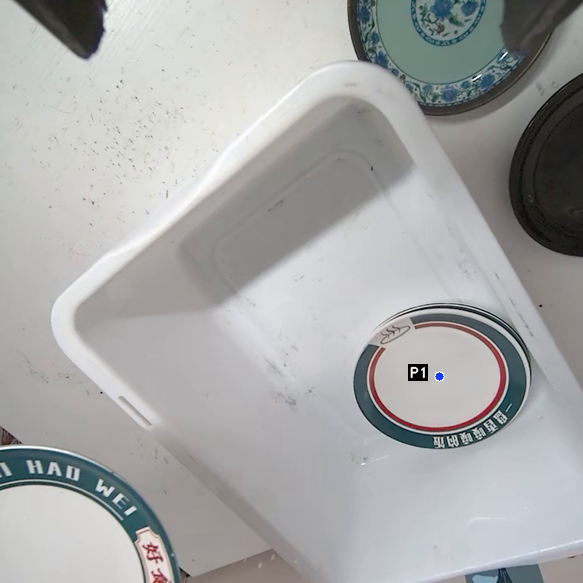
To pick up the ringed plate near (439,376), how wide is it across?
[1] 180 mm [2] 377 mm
1
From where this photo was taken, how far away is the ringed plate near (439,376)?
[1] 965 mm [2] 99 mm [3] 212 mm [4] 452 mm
4
